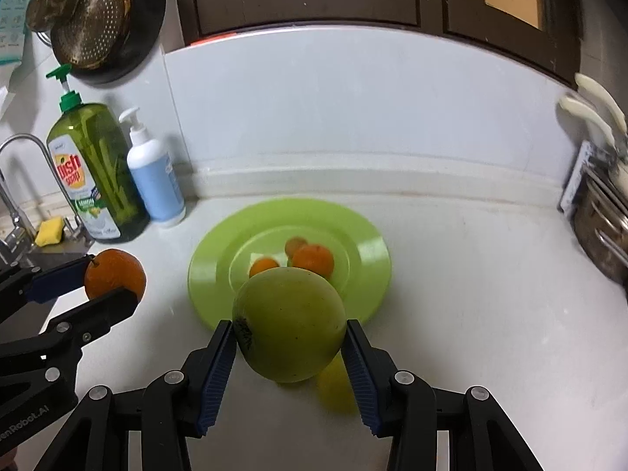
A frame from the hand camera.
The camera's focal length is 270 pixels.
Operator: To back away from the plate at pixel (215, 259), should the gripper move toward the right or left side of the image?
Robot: Right.
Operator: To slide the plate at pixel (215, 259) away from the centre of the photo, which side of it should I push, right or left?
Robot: Right.
